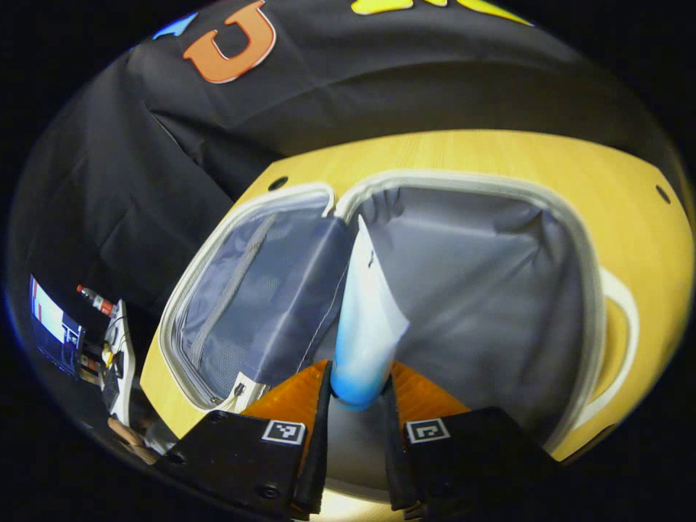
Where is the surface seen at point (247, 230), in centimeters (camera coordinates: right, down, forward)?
(-13.5, -4.6, 28.7)

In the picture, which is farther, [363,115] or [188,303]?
[363,115]

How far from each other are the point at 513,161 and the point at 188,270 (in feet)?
1.688

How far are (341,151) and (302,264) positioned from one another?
388 millimetres

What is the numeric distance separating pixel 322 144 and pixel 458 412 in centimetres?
57.1

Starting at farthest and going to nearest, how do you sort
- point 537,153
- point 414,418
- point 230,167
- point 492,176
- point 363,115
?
point 230,167
point 363,115
point 537,153
point 492,176
point 414,418

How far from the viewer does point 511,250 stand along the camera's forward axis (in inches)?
6.89

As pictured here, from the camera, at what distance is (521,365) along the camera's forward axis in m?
0.118

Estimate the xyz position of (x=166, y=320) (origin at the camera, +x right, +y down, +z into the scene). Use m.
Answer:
(-0.243, 0.087, 0.225)

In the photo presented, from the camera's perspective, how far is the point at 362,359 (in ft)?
0.315

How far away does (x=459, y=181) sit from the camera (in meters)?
0.178

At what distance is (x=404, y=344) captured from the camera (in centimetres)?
16.8

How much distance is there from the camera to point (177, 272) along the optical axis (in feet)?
2.369

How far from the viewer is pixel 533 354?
0.116 m

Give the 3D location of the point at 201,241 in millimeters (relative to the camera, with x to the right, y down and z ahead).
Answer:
(-538, -84, 722)

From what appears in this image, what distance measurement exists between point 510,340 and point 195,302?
346mm

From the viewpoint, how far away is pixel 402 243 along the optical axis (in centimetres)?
22.7

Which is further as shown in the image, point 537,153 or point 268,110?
point 268,110

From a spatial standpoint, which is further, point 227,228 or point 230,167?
point 230,167

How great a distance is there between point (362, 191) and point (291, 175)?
324mm

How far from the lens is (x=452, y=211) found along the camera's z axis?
0.202 m

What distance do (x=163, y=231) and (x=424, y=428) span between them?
906 mm

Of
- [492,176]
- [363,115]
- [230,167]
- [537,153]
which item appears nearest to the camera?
[492,176]
